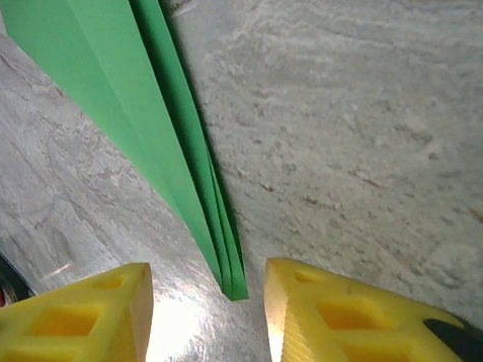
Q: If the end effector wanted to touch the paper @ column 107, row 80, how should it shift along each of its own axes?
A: Left by 1.2 in, up by 1.4 in, forward by 1.7 in.
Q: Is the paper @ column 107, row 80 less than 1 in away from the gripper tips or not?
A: No.
